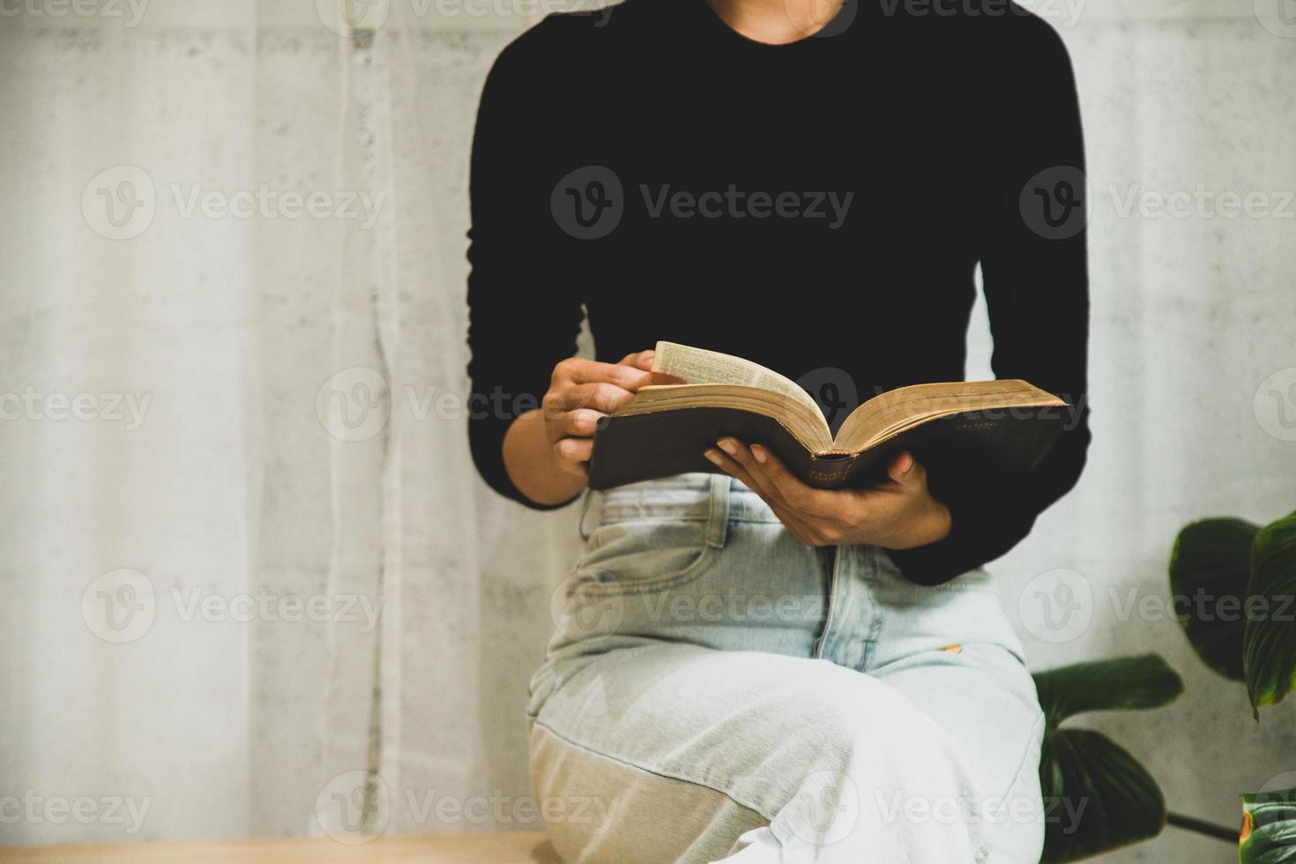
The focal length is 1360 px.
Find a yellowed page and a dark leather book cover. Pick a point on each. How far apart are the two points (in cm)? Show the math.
Yellowed page: pixel (725, 370), depth ≈ 89.8 cm
Dark leather book cover: pixel (866, 468), depth ≈ 93.8 cm
Offset across the image ≈ 11.9 cm
Depth offset = 93.8 - 89.8 = 4.0 cm
Straight-line distance = sqrt(offset across the image^2 + depth offset^2) = sqrt(11.9^2 + 4.0^2) = 12.6 cm
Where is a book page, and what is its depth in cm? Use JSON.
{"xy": [934, 407], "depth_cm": 88.1}
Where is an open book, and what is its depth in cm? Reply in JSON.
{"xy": [808, 432], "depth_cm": 88.2}
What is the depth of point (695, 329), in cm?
115.2
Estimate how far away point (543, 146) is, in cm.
123.9
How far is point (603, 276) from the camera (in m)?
1.20
